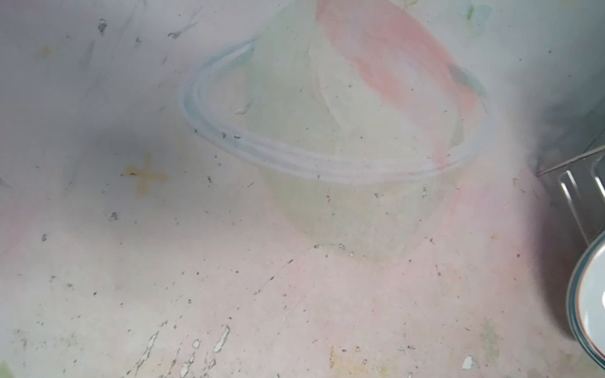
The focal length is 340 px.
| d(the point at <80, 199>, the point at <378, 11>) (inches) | 10 |
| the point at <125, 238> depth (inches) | 7 |
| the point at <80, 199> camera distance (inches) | 7 |
